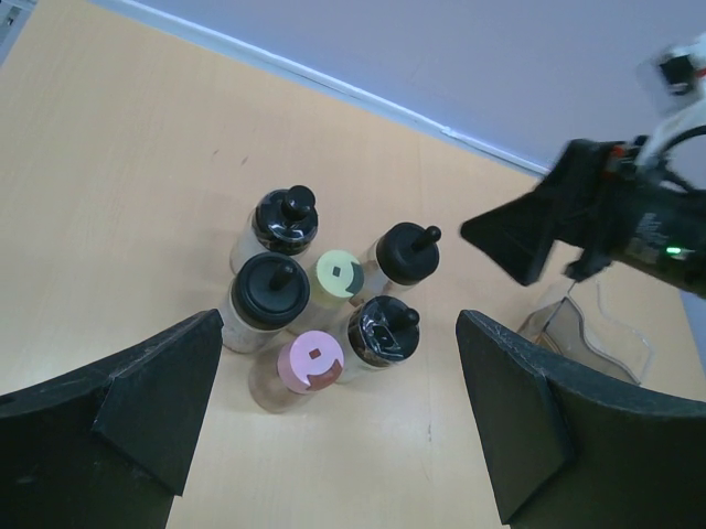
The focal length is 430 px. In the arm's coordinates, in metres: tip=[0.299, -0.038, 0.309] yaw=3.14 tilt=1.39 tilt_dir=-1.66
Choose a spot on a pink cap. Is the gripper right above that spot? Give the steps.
Pink cap: pixel (309, 362)
Going straight down, the gripper lands at: (211, 427)
Error right in the picture ≈ 0.054 m
Error up in the picture ≈ 0.039 m
Picture right, in the arm's axes = (cos(yaw), sin(yaw)) = (cos(3.14), sin(3.14)) = (-1.000, 0.002)
Picture up, in the arm's axes = (-sin(yaw), cos(yaw)) = (-0.002, -1.000)
Move = error right × picture right + error up × picture up = 0.054 × (-1.000, 0.002) + 0.039 × (-0.002, -1.000) = (-0.054, -0.039) m
New position = tip + move = (0.299, -0.038) + (-0.054, -0.039) = (0.245, -0.077) m
Length of the move = √((-0.054)² + (-0.039)²) = 0.067 m
Lined up (within 0.02 m)? 0.067 ≥ 0.02, so no
